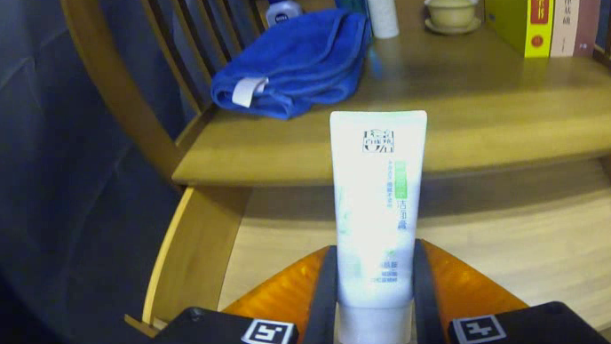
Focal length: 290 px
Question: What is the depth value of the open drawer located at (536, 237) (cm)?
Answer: 23.0 centimetres.

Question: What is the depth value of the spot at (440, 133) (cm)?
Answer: 22.5 centimetres.

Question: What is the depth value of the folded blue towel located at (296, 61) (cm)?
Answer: 29.2 centimetres.

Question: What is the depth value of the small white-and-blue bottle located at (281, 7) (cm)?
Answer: 40.5 centimetres.

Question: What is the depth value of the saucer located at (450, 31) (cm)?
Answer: 33.5 centimetres.

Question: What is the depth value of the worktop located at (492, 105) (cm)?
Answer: 22.5 centimetres.

